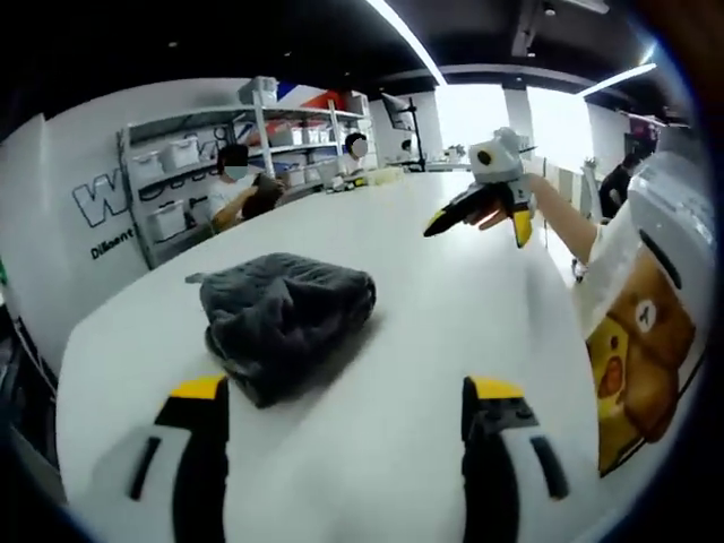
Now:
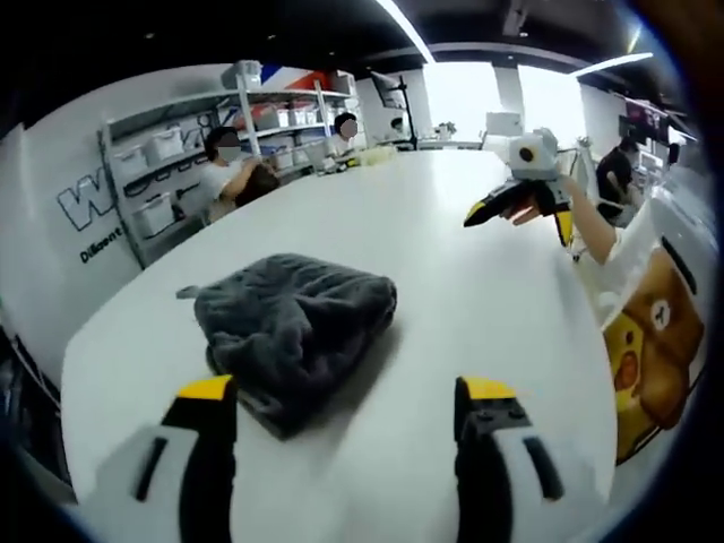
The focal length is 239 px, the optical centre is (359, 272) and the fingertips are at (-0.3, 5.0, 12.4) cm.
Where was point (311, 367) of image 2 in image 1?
[289, 333]
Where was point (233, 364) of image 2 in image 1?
[227, 337]
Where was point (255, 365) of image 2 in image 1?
[243, 331]
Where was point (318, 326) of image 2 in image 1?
[299, 302]
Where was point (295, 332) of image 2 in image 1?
[278, 300]
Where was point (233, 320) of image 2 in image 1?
[232, 302]
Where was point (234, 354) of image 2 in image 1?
[228, 326]
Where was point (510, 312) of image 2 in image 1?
[486, 312]
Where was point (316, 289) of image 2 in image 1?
[303, 278]
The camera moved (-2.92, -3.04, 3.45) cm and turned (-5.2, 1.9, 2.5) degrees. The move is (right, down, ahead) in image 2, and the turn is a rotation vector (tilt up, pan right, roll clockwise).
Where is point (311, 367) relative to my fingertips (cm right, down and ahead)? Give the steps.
Match in image 1: (289, 333)
Lens distortion: small
With the camera's turn undone = (289, 333) rotated by (5.2, -1.9, -2.5) degrees = (284, 314)
Shift in y = 314 - 367 = -53 px
Pixels from centre = 314 - 272 = 42 px
Depth = (focal length × move down - pixels from centre × move ahead) / shift = (239 × (-3.04) - 42 × 3.45) / (-53) = (-726.56 - 144.9) / (-53) = -871.46 / (-53) = 16.4 cm
Right of the camera ≈ -3.5 cm
Down from the camera ≈ 7.0 cm
From the fingertips = (right, down, depth) - fingertips = (-3.5, 7.0, 16.4) - (-0.3, 5.0, 12.4) = (-3.2, 2.0, 4.0) cm
Would the fingertips close on that exact spot? no
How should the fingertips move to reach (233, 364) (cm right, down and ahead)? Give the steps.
Match in image 1: (227, 337)
Lens distortion: too large to triangulate
Estimated depth ≈ 17.5 cm
Right of the camera ≈ -10.9 cm
Down from the camera ≈ 8.0 cm
From the fingertips = (right, down, depth) - fingertips = (-10.9, 8.0, 17.5) - (-0.3, 5.0, 12.4) = (-10.6, 3.0, 5.1) cm
Would the fingertips close on that exact spot? no
